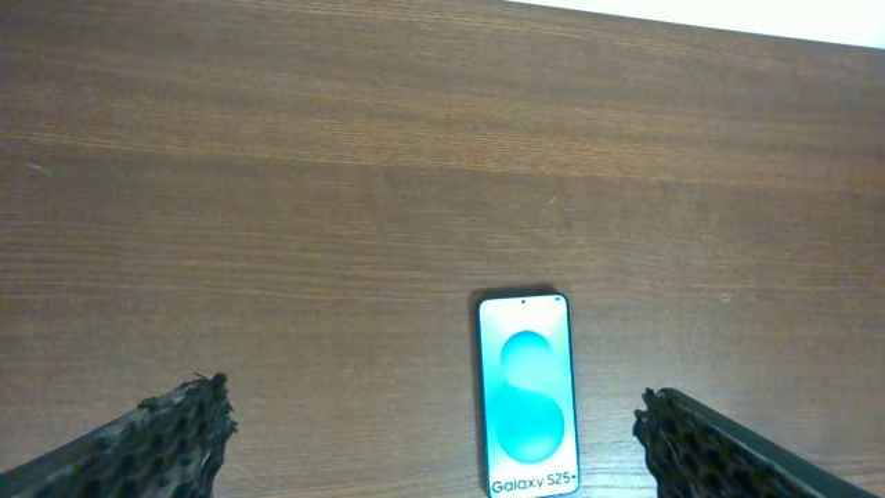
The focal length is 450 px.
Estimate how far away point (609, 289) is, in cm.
37.9
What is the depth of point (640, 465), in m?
0.373
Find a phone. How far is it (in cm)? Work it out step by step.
Position in the image: (530, 417)
Opposite edges: (483, 398), (572, 393)
Span in pixels = sqrt((572 - 483)^2 + (398 - 393)^2) = 89 px
Physical span: about 7.2 cm
Distance = focal length * physical span / span in pixels = 450 * 7.2 / 89 = 36.4 cm
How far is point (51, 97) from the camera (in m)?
0.312
